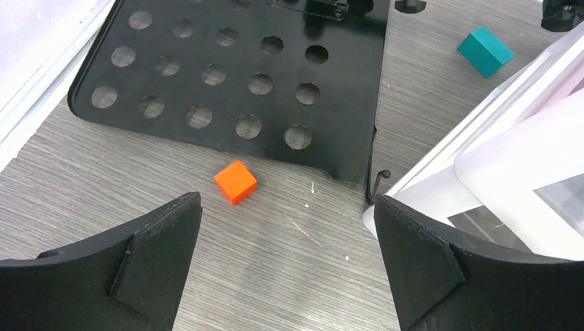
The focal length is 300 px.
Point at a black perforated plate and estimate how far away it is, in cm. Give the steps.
Position in the image: (203, 70)
Edge pixels: (88, 56), (377, 93)
Size in pixels = sqrt((377 - 88)^2 + (93 - 56)^2) = 291 px
True size ≈ 28.5 cm
Depth = focal length * true size / size in pixels = 300 * 28.5 / 291 = 29.4 cm
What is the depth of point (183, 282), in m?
0.13
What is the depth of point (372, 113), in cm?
29.7
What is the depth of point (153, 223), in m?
0.10
